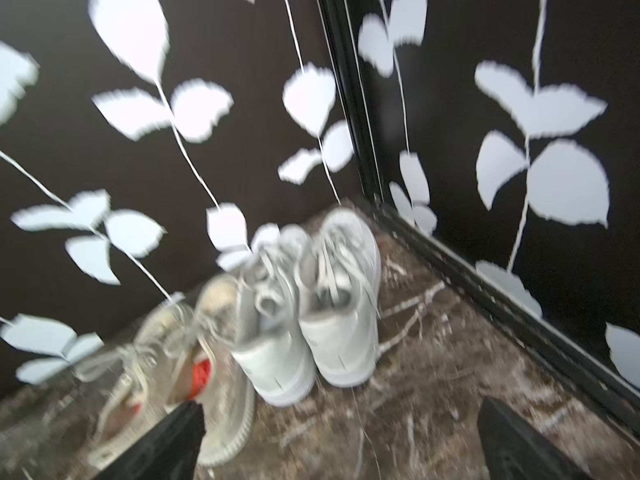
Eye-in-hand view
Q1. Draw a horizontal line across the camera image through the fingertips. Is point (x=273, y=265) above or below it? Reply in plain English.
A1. Point (x=273, y=265) appears above the fingertips in the camera image.

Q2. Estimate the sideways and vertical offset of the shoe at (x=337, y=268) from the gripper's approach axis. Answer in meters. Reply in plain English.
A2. To center the shoe at (x=337, y=268) on the tool axis, the gripper moves 0.002 m to the left and 0.075 m down.

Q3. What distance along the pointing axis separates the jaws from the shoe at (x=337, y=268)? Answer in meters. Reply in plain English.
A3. Ignoring sideways offset, the shoe at (x=337, y=268) is ahead of the fingertips along the tool axis by 0.223 m.

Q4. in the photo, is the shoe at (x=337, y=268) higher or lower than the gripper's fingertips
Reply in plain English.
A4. In the photo, the shoe at (x=337, y=268) appears higher than the gripper's fingertips.

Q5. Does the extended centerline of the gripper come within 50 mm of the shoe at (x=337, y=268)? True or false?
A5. False.

